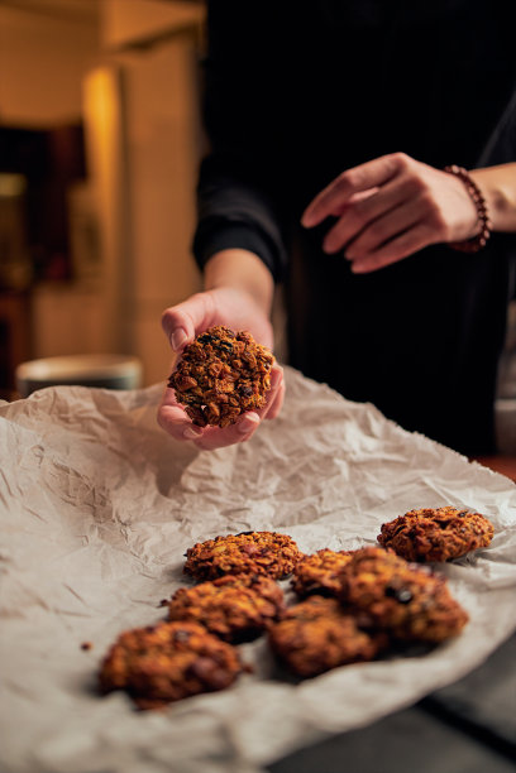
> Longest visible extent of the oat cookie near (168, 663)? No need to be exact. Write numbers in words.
seven centimetres
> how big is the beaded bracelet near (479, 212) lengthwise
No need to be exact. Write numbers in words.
seven centimetres
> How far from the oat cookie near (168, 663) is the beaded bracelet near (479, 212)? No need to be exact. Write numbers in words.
forty-eight centimetres
